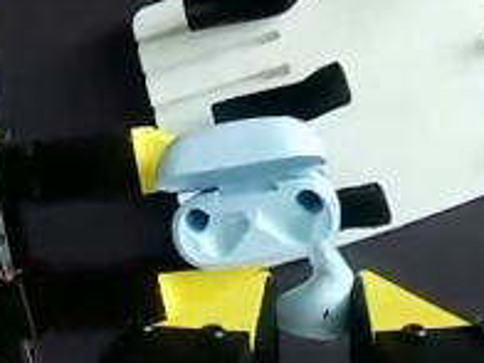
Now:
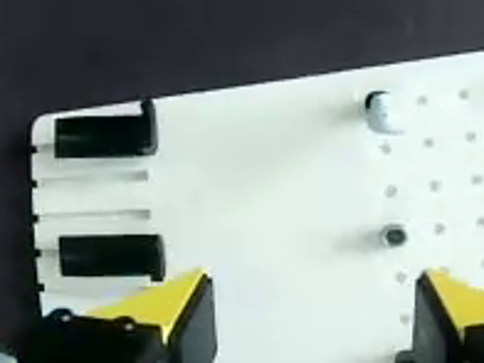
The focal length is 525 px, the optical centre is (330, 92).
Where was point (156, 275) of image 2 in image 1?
[342, 99]
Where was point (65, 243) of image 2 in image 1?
[220, 108]
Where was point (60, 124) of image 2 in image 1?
[189, 0]
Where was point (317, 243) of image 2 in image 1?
[443, 56]
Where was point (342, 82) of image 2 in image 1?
out of view
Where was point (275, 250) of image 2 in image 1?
[411, 70]
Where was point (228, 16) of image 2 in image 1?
out of view
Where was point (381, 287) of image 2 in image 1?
out of view
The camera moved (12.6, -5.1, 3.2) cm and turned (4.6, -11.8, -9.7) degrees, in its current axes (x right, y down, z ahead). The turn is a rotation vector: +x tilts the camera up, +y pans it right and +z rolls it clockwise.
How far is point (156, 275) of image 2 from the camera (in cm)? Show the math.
In image 1: (342, 99)
Lens distortion: too large to triangulate
Estimated depth ≈ 20.4 cm
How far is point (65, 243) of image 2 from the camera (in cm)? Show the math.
In image 1: (220, 108)
Lens distortion: too large to triangulate
Estimated depth ≈ 22.7 cm
